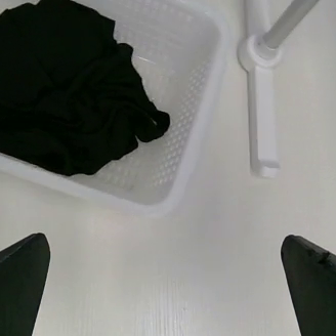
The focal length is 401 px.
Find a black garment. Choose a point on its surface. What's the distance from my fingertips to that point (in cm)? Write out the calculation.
Where the fingertips would meet: pixel (168, 244), depth ≈ 14.9 cm
Black garment: pixel (60, 86), depth ≈ 45.3 cm
Ahead = object depth - fingertip depth = 45.3 - 14.9 = 30.4 cm
Right of the fingertips ≈ -12.6 cm
Down from the fingertips ≈ -14.0 cm
Total distance = sqrt(ahead^2 + right^2 + down^2) = sqrt(30.4^2 + (-12.6)^2 + (-14.0)^2) = 35.8 cm
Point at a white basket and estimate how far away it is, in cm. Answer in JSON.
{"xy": [193, 148], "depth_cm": 42.3}
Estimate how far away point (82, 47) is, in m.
0.463
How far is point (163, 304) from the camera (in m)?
0.479
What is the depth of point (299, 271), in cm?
13.1
